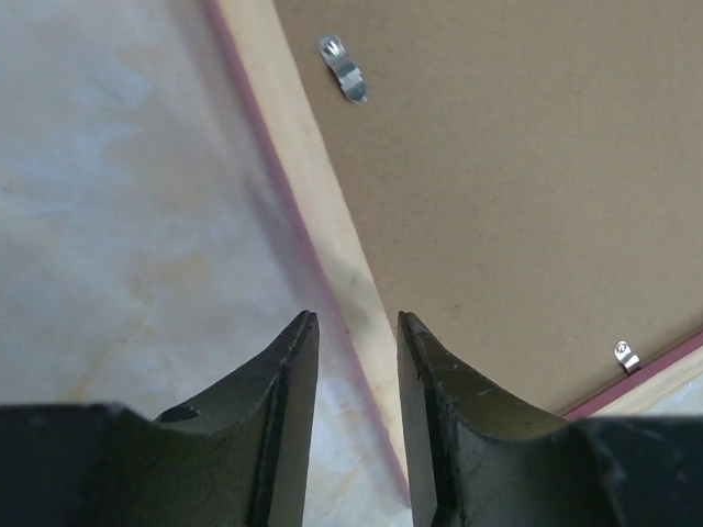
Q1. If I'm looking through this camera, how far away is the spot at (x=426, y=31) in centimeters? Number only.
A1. 16.5

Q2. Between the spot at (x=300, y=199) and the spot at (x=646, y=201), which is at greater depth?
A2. spot at (x=646, y=201)

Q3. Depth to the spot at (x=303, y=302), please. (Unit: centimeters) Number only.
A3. 17.5

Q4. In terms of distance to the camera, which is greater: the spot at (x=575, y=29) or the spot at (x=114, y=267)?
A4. spot at (x=575, y=29)

